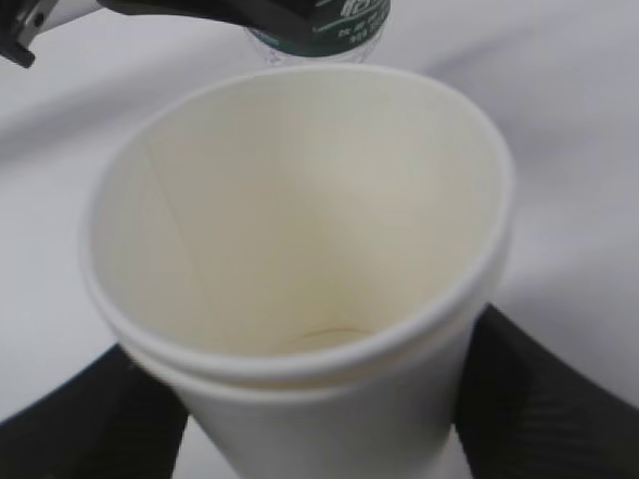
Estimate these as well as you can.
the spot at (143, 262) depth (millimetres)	103
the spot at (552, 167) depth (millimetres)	236
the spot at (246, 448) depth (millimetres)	91
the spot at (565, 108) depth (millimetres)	261
